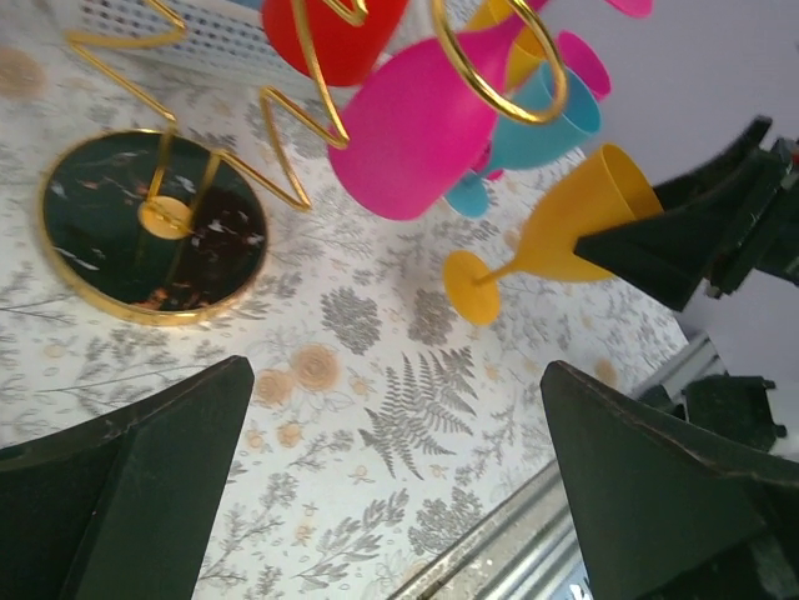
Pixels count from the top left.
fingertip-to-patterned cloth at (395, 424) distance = 28 centimeters
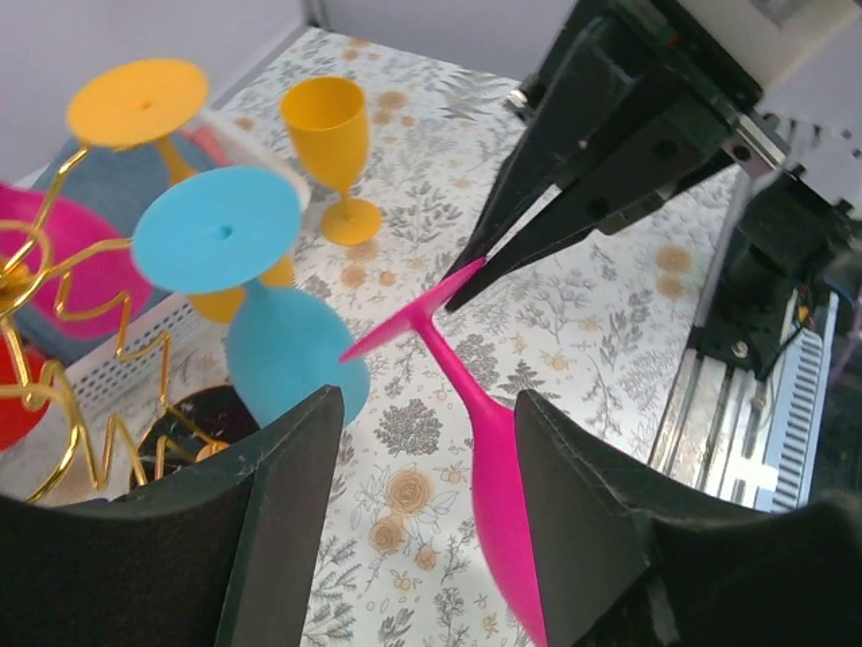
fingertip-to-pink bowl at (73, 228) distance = 33 centimeters
